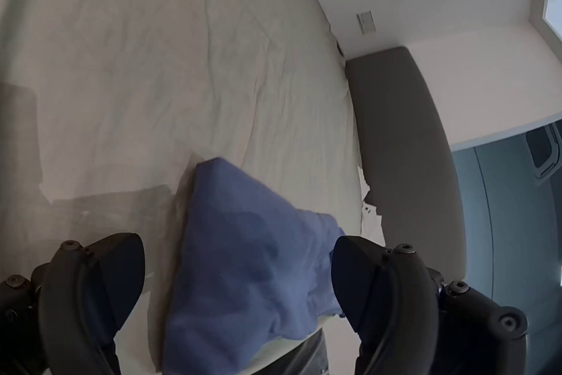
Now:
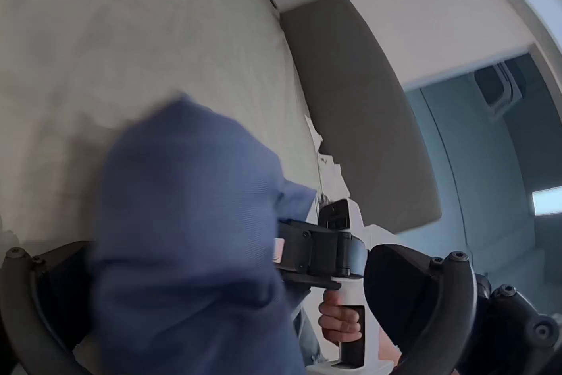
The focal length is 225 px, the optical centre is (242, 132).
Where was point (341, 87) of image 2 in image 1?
[394, 140]
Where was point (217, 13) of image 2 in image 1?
[304, 87]
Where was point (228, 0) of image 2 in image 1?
[310, 69]
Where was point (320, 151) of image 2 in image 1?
[366, 200]
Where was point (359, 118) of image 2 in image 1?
[407, 172]
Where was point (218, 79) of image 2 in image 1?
[303, 145]
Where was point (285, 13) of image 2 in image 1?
[350, 61]
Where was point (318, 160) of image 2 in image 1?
[363, 208]
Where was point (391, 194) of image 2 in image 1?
[423, 248]
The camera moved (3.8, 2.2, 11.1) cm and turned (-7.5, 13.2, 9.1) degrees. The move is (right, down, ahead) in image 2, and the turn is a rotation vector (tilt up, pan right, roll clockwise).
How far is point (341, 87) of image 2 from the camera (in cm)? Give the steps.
Same point in image 1: (394, 140)
Lens distortion: too large to triangulate
Depth: about 105.9 cm
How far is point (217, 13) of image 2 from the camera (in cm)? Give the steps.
Same point in image 1: (304, 87)
Lens distortion: too large to triangulate
Depth: about 29.0 cm
